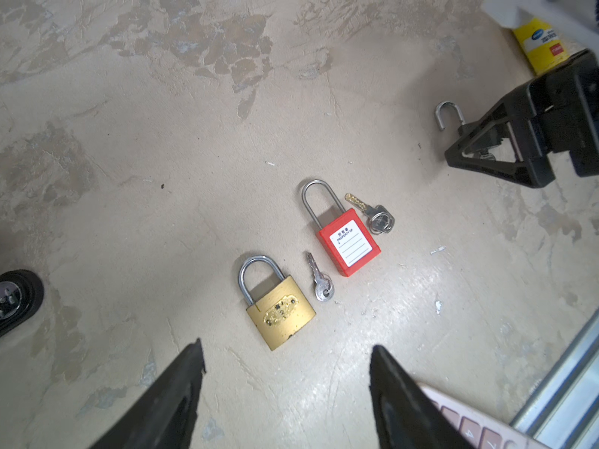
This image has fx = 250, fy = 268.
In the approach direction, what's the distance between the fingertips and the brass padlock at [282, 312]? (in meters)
0.095 m
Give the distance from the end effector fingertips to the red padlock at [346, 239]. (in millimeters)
143 mm
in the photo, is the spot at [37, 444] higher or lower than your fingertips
lower
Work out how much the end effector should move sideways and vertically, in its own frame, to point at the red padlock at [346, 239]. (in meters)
0.056 m right / 0.028 m down
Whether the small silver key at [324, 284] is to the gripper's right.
yes
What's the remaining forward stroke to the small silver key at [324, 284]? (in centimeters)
11.9 cm
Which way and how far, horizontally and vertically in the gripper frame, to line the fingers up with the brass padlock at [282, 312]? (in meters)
0.002 m left / 0.075 m down
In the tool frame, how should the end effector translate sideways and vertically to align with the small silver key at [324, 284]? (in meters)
0.037 m right / 0.068 m down
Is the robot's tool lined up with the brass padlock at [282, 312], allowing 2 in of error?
no
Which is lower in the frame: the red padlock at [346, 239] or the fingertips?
the fingertips
